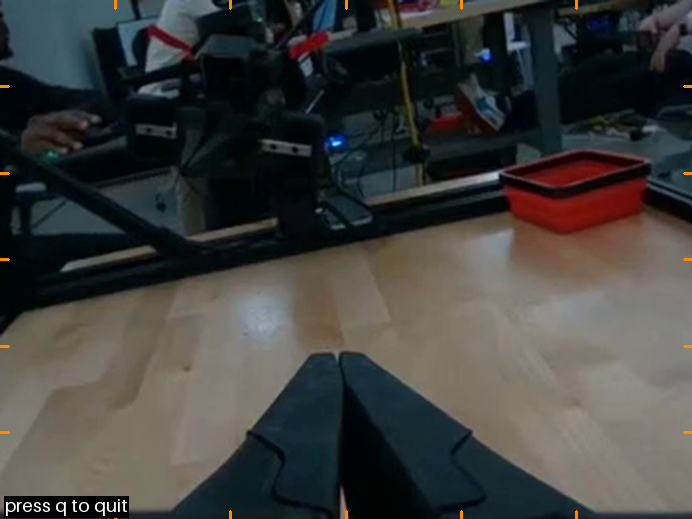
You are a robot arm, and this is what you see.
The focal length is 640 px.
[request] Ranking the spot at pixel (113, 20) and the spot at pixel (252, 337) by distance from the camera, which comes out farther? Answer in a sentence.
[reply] Of the spot at pixel (113, 20) and the spot at pixel (252, 337), the camera is farther from the spot at pixel (113, 20).
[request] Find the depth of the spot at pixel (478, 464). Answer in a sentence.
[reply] In this image, the depth of the spot at pixel (478, 464) is roughly 6.9 cm.
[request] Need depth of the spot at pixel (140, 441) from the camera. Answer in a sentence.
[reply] From the lens, the spot at pixel (140, 441) is about 43.6 cm away.
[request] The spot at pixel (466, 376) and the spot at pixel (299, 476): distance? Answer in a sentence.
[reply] The spot at pixel (299, 476) lies at a distance from the spot at pixel (466, 376) of about 39.9 cm.
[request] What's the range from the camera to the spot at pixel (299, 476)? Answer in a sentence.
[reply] The camera's distance to the spot at pixel (299, 476) comes out to 6.4 cm.
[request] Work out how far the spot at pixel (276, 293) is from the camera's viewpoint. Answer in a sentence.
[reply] The distance between the lens and the spot at pixel (276, 293) is 64.6 cm.
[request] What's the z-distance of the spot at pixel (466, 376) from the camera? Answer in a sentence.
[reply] The camera is separated from the spot at pixel (466, 376) by 44.9 cm.
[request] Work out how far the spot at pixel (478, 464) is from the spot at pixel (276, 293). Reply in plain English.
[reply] Straight-line distance, the spot at pixel (478, 464) to the spot at pixel (276, 293): 58.4 cm.
